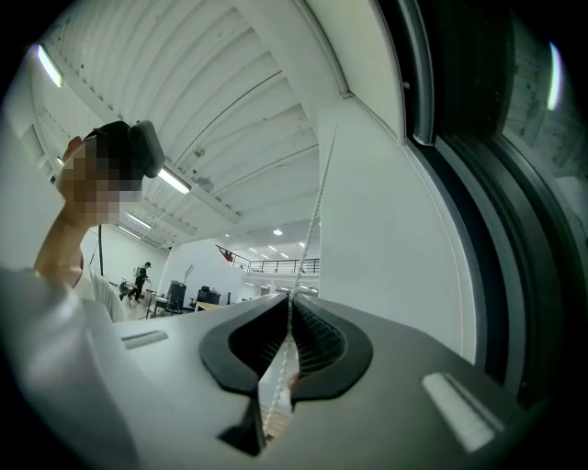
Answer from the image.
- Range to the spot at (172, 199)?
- 80.9 inches.
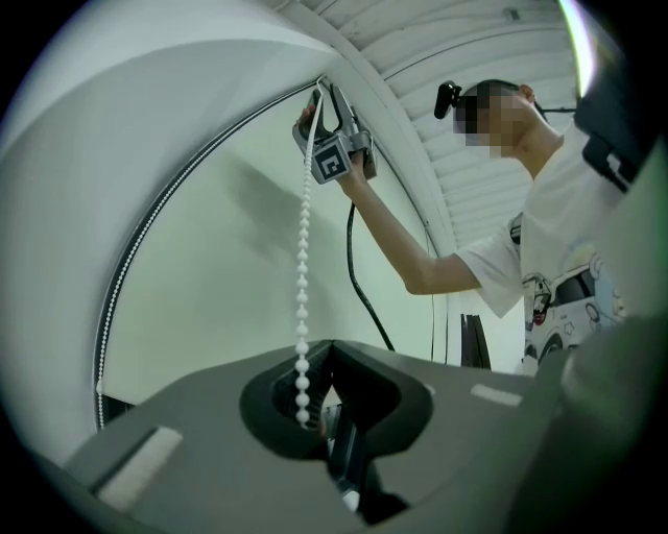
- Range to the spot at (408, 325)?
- 28.4 inches.
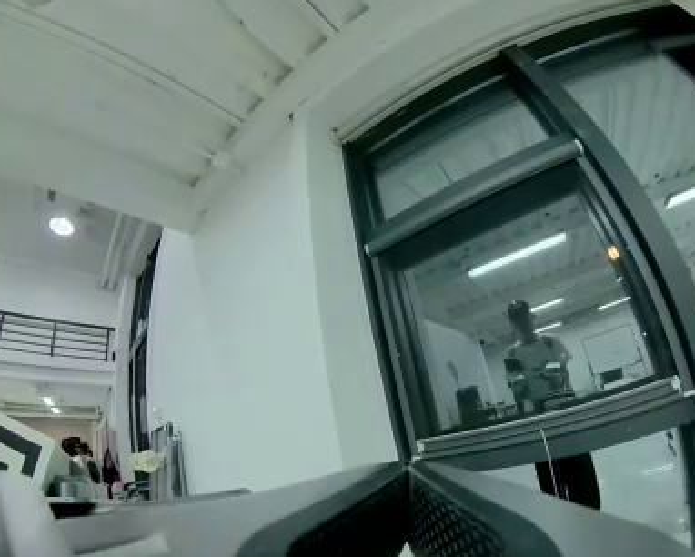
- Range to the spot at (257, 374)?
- 35.1 inches.
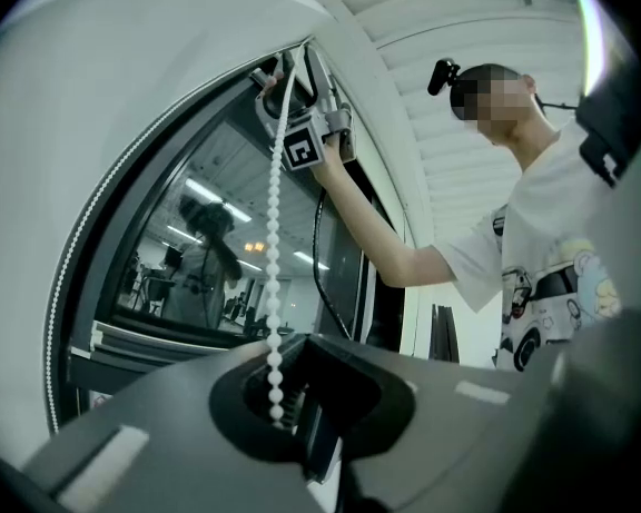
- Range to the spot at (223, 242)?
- 13.3 inches.
